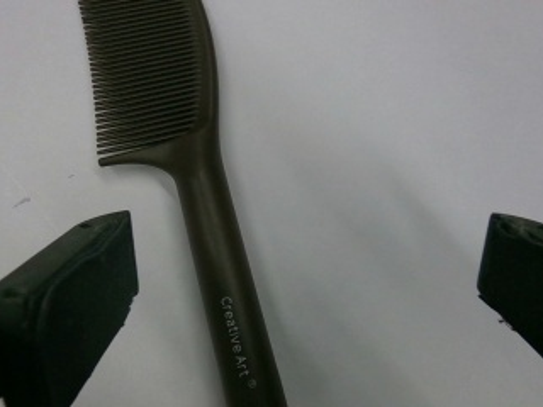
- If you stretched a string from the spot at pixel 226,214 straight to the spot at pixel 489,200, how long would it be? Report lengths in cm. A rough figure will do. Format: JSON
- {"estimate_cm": 12}
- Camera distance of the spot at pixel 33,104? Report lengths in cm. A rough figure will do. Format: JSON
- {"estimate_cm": 15}
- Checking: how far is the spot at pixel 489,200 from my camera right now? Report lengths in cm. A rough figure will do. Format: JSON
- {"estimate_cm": 16}
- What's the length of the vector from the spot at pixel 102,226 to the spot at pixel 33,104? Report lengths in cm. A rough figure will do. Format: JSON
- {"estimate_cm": 10}
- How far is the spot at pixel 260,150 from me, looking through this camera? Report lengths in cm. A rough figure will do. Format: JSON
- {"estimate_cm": 16}
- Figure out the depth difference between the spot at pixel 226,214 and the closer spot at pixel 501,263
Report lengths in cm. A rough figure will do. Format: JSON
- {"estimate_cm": 5}
